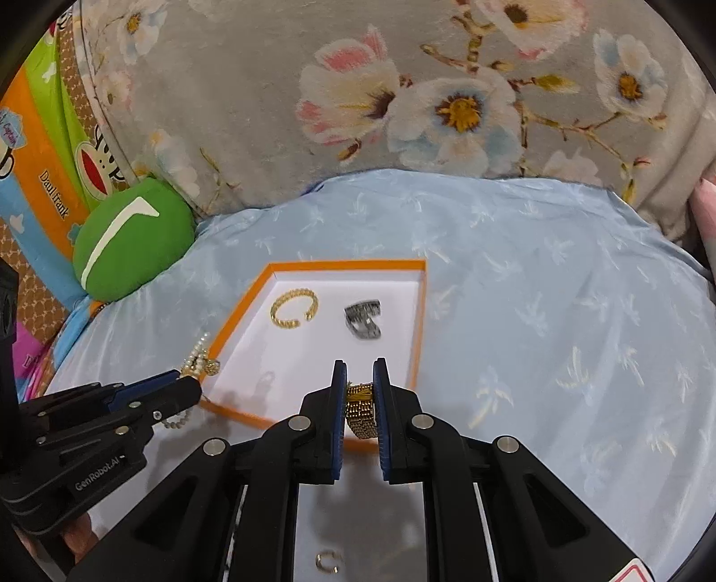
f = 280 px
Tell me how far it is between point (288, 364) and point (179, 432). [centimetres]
14.4
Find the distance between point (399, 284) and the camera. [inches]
12.7
